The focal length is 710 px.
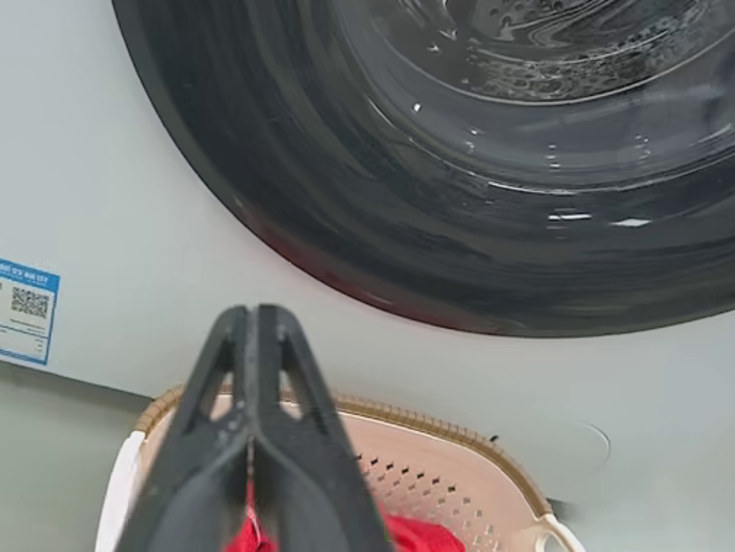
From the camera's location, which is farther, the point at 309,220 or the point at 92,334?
the point at 92,334

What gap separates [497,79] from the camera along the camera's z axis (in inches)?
16.49

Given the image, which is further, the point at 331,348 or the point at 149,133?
the point at 331,348

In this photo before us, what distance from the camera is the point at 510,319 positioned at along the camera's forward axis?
0.48 meters

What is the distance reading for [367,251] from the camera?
43.5 cm

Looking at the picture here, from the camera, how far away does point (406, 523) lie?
53.5cm

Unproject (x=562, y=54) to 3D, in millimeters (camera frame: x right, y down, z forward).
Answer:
(108, -124, 426)

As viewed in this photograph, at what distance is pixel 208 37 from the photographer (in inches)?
13.68

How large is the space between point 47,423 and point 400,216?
1.145ft

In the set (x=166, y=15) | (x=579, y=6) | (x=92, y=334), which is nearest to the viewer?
(x=166, y=15)

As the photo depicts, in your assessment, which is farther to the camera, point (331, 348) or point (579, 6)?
point (331, 348)

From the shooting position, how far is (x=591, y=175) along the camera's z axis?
0.45 m

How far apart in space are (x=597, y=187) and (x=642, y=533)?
478 mm

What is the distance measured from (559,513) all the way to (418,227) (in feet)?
1.39

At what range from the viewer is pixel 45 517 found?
0.50 metres

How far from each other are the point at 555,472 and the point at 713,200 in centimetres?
29.2

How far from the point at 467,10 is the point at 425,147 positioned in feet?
0.24

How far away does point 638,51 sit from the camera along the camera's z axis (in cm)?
43.6

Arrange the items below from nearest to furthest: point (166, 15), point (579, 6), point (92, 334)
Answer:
point (166, 15), point (579, 6), point (92, 334)

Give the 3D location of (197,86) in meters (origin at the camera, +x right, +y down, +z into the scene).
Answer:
(-0.088, -0.098, 0.362)

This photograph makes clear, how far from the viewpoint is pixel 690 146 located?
0.45 metres

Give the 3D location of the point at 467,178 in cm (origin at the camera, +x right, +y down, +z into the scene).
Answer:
(5.6, -5.6, 42.9)

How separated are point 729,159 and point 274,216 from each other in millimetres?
267
